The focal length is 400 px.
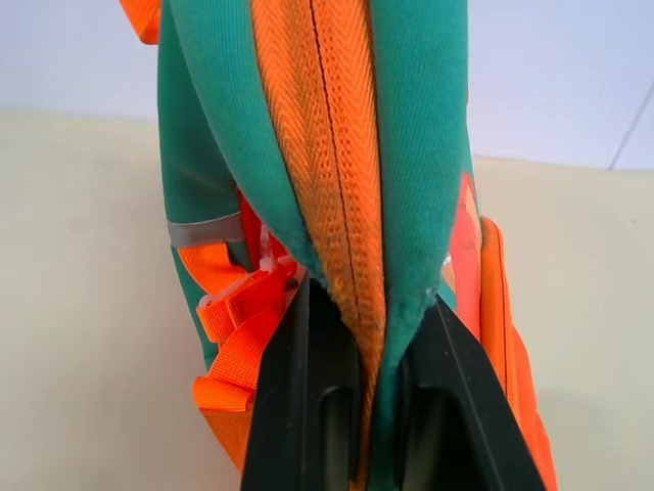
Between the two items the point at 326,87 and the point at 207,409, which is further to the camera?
the point at 207,409

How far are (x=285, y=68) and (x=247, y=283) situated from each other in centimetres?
7.0

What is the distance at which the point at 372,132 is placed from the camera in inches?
2.51

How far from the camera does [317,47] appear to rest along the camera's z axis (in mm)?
64

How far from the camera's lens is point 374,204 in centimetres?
6.2

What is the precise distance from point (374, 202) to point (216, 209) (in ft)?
0.299

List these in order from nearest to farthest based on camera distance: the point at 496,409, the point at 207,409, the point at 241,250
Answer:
the point at 496,409 < the point at 207,409 < the point at 241,250

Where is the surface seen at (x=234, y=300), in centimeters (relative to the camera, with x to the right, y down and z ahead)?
(-2.6, 1.6, 11.9)

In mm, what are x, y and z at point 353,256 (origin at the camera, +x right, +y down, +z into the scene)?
(5, 2, 61)

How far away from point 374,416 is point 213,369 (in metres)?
0.051

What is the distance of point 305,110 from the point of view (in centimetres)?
6.5

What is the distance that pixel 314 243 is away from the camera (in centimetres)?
6.6

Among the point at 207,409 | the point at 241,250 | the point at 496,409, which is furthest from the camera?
the point at 241,250

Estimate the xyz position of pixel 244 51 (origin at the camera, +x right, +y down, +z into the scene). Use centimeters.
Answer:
(-1.3, -3.2, 6.6)

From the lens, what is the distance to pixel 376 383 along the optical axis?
6.4cm

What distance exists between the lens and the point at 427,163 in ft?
0.207

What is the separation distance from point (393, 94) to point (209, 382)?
0.079 metres

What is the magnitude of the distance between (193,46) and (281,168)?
2.7 centimetres

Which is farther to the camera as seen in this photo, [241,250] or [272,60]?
[241,250]

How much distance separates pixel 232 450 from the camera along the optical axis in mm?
100

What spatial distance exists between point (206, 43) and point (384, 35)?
0.030 meters

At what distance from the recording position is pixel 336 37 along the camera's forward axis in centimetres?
6.3

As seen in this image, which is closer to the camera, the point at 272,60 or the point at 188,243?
the point at 272,60
